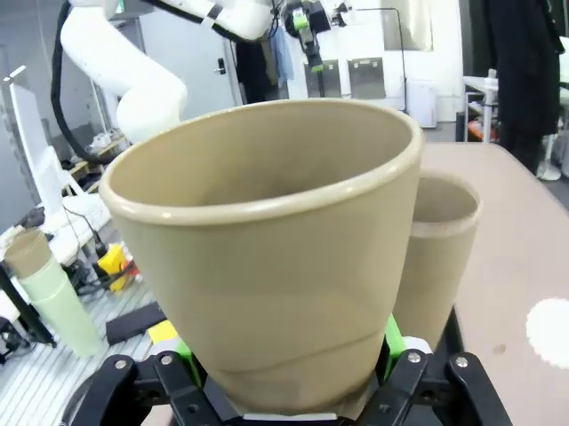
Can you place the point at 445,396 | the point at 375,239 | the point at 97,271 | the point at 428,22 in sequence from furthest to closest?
the point at 428,22
the point at 97,271
the point at 445,396
the point at 375,239

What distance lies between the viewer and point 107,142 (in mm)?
2717

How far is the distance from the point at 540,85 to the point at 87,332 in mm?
2221

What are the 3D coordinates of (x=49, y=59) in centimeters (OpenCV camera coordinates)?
(-231.3, -160.3, 222.3)

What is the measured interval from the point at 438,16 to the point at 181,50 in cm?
318.2

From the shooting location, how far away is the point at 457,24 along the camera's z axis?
112.64 inches

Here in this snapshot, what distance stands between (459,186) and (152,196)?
0.215 metres

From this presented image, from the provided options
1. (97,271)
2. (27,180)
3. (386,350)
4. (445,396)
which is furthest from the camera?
(27,180)

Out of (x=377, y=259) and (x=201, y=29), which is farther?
(x=201, y=29)

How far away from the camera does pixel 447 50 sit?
307.8 centimetres

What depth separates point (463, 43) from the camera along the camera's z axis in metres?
2.972

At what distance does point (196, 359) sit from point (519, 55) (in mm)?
2056

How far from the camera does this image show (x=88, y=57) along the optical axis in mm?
491

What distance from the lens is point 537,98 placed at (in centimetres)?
135.4

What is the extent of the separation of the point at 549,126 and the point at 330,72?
105.85 inches

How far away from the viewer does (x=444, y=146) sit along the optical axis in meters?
0.697

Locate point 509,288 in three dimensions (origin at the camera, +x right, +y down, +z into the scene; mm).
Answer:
(267, 79, 315)

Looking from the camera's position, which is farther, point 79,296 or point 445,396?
point 79,296

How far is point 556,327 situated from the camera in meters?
0.250

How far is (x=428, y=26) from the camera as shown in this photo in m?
2.958

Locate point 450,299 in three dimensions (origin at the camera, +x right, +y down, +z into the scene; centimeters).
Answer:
(12.5, 5.9, 22.1)

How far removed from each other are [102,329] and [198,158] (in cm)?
60.7

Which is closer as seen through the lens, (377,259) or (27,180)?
(377,259)
